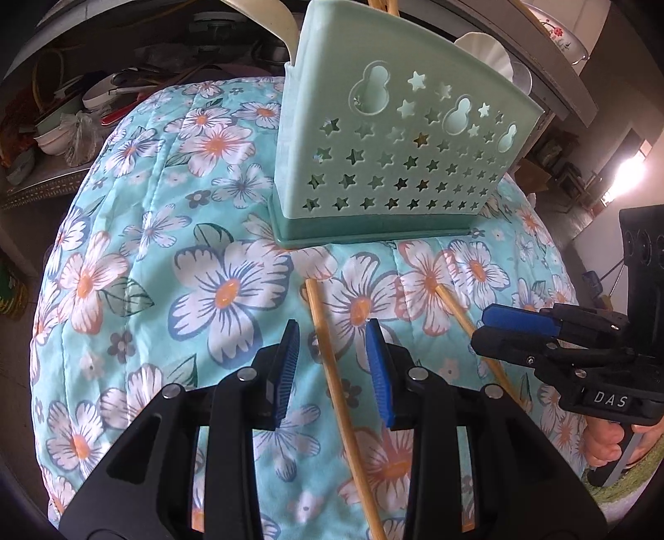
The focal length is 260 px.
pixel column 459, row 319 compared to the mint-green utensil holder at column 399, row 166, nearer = mint-green utensil holder at column 399, row 166
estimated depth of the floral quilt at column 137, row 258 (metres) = 0.12
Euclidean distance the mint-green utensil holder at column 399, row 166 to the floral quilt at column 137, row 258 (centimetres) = 17
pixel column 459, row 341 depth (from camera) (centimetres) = 15
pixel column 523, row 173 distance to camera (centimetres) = 76
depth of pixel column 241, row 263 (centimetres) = 14
